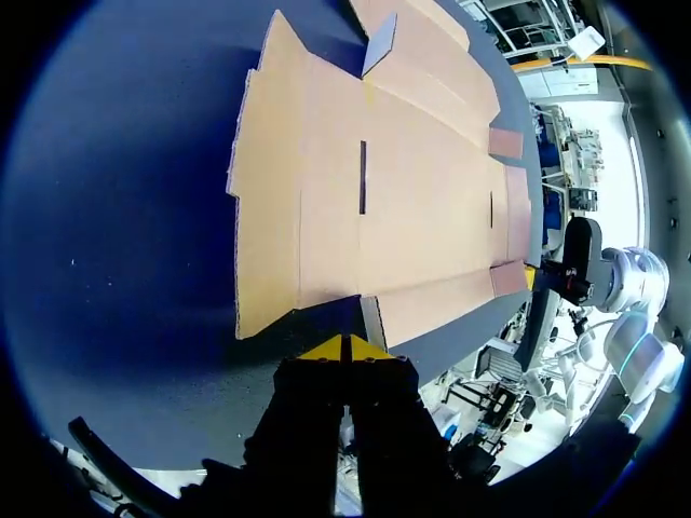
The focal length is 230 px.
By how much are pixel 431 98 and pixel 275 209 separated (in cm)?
16.1

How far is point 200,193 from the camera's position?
8.2 centimetres

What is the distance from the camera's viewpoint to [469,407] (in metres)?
2.530

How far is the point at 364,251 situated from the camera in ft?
0.426

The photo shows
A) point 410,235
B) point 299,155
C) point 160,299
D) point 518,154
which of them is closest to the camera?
point 160,299

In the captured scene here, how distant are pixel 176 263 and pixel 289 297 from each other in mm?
57

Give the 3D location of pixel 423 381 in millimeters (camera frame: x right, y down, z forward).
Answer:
(76, 128, 192)

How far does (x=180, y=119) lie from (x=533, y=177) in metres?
0.617

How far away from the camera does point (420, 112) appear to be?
0.482 ft

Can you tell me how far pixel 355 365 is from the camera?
0.084 meters

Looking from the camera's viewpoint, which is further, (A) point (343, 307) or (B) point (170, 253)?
(A) point (343, 307)

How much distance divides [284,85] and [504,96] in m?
0.437

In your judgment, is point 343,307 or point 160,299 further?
point 343,307

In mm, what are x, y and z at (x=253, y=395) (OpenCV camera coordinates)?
(-53, 81, 103)

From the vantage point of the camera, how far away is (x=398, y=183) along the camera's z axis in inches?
5.50

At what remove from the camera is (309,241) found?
11.1 cm

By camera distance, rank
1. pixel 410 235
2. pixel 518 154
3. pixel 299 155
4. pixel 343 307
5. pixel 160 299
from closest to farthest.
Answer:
pixel 160 299
pixel 299 155
pixel 343 307
pixel 410 235
pixel 518 154

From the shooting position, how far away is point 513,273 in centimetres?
20.9

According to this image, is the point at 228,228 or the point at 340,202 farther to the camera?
the point at 340,202

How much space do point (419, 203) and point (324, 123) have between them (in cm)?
8.5

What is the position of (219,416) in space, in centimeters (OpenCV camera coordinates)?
(-7.4, 9.5, 9.2)

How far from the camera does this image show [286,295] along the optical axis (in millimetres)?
107

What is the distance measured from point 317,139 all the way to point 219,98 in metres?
0.056
